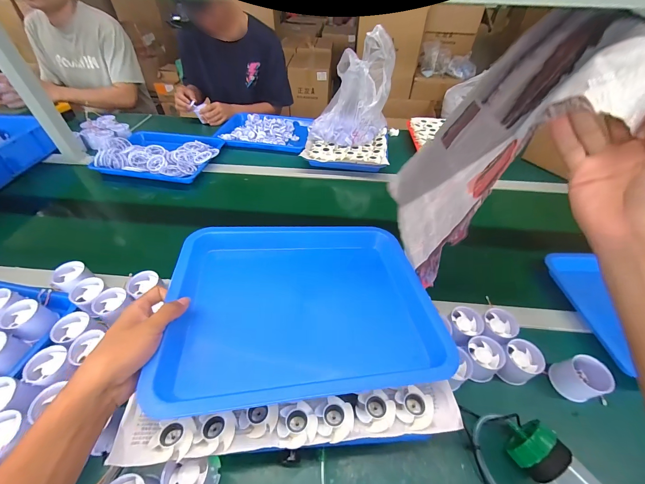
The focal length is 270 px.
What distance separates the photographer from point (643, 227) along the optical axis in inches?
8.46

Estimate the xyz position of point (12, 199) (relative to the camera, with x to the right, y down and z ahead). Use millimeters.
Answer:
(-898, -122, 789)

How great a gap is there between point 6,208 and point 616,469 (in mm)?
1422

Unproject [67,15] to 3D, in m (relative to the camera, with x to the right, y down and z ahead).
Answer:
(-1.004, -0.891, 1.073)

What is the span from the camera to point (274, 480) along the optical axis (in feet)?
1.154

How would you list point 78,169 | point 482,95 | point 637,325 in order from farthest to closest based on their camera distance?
1. point 78,169
2. point 482,95
3. point 637,325

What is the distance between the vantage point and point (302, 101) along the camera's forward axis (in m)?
2.470

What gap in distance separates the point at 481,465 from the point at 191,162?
0.930 metres

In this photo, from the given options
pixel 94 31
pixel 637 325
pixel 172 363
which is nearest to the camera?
pixel 637 325

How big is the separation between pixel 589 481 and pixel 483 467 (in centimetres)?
11.6

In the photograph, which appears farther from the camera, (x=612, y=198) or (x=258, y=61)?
(x=258, y=61)

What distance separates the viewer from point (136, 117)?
1050 millimetres

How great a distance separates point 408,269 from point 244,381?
0.942 feet

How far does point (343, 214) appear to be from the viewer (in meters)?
1.204

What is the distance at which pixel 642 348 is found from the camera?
0.745 ft

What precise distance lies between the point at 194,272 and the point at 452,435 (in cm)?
42.3

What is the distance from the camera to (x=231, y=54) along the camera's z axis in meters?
1.113

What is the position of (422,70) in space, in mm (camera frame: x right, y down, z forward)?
(830, -1424, 2256)

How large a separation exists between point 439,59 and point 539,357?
2.480 m

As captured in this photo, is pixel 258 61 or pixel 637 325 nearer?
pixel 637 325

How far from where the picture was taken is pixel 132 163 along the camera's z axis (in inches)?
31.47

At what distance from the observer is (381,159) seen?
826mm

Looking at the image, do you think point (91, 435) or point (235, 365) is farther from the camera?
point (235, 365)
